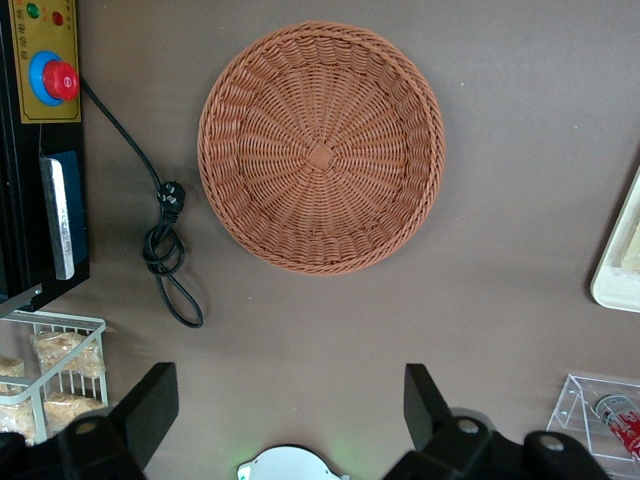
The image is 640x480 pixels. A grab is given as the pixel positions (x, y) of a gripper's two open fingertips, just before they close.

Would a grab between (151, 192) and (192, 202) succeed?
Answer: Yes

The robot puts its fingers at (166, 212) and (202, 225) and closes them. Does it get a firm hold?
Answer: No

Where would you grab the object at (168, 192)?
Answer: [[155, 198], [189, 205]]

